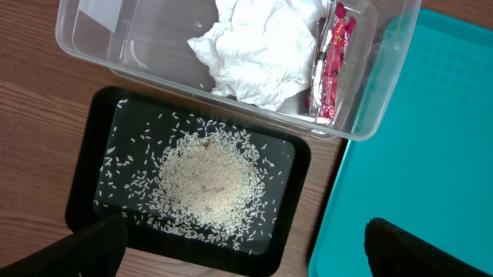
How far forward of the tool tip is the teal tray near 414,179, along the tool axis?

21.8 cm from the fingertips.

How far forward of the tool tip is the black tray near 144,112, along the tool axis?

24.2 cm from the fingertips.

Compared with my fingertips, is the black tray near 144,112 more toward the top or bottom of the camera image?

The black tray near 144,112 is nearer the top of the camera image than the fingertips.

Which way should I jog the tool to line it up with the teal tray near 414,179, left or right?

I'm going with right.

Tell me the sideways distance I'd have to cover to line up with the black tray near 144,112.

13.6 cm to the left, roughly.

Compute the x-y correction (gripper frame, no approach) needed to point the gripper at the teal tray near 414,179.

Go 23.6 cm to the right and 13.2 cm down.

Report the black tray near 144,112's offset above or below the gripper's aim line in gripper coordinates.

Go 4.2 cm down.

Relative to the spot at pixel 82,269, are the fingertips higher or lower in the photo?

In the photo, the fingertips appear higher than the spot at pixel 82,269.

